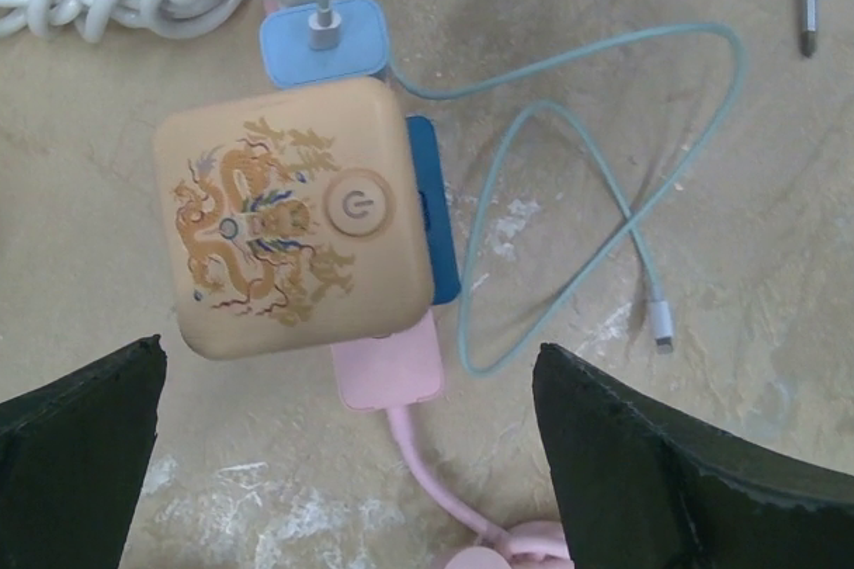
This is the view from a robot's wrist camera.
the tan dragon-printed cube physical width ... 5.5 centimeters
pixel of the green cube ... no green cube in view
